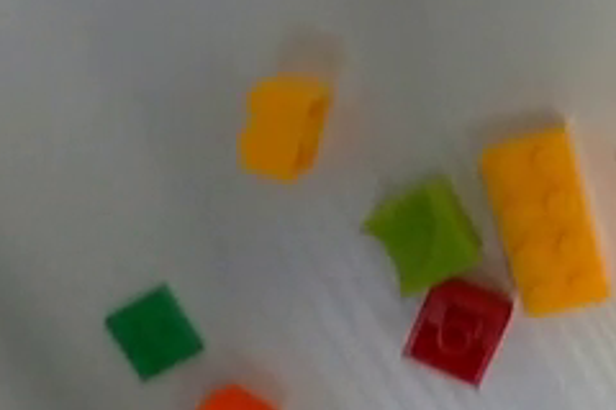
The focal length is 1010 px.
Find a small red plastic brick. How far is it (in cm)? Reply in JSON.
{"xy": [465, 319], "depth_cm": 18.8}
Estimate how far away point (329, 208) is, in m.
0.19
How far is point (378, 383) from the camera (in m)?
0.21
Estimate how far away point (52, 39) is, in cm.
19.2
